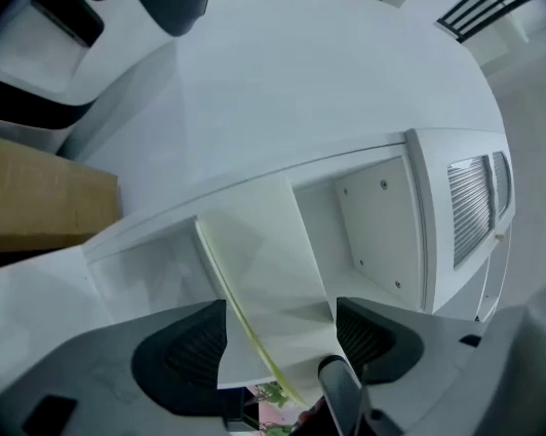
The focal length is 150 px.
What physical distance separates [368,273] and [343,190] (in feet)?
0.684

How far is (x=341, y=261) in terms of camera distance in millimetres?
396

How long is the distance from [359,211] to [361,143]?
0.599 ft

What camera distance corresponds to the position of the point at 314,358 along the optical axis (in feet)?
0.273

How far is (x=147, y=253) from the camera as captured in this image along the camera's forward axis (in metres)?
0.285

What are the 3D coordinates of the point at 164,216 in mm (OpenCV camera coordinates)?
(-138, -2, 177)

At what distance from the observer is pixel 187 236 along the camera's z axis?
0.373 m

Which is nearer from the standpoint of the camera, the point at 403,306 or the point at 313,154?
the point at 313,154

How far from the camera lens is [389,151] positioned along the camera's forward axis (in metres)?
0.155

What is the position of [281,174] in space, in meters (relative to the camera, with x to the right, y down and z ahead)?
(0.009, -0.045, 0.160)

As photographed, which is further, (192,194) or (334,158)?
(192,194)

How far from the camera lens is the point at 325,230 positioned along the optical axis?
0.391 metres

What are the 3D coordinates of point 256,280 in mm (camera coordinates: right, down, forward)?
(-10, 34, 81)

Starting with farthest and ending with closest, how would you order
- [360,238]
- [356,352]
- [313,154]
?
[360,238] → [313,154] → [356,352]

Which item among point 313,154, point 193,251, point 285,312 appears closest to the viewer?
point 285,312

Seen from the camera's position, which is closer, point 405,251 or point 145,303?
point 405,251

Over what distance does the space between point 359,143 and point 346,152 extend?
0.022m

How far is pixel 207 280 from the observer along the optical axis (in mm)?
388

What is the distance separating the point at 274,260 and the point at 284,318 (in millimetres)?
38

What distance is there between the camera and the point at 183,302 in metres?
0.344

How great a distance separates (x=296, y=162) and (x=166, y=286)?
38.7cm

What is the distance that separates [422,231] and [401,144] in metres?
0.123

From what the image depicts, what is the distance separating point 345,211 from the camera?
0.364 metres
